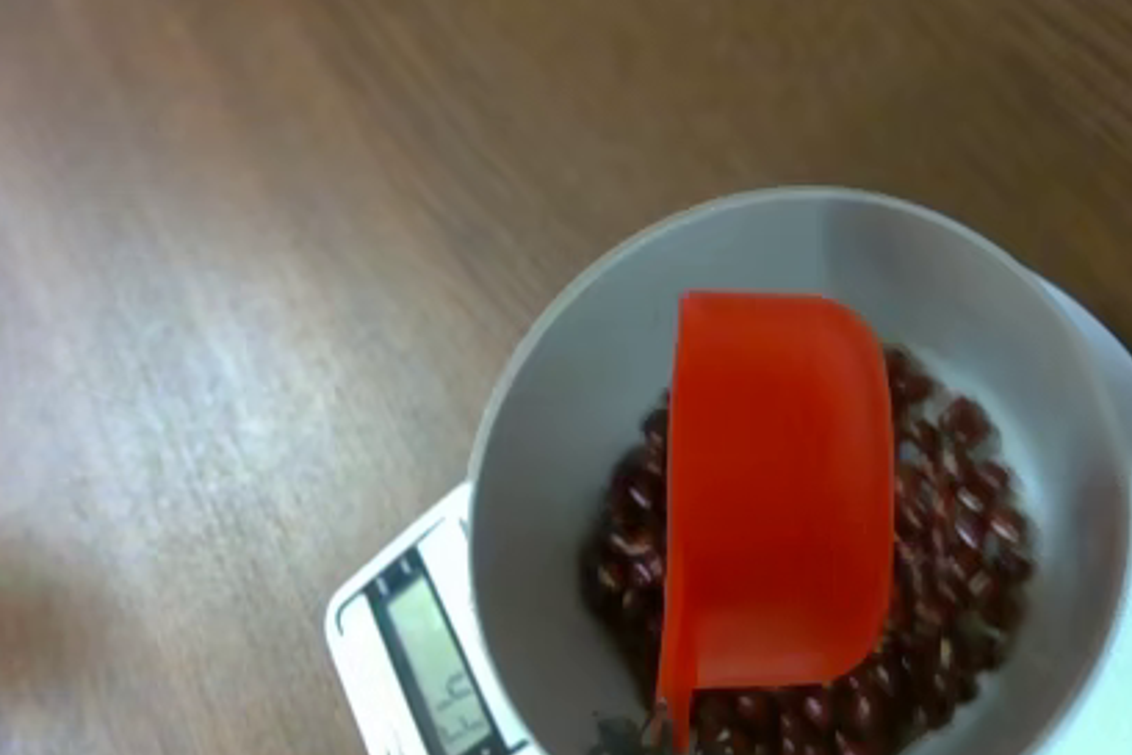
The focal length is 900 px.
* **true width of the orange plastic scoop:** 3 cm
* **the orange plastic scoop max extent:** 5 cm
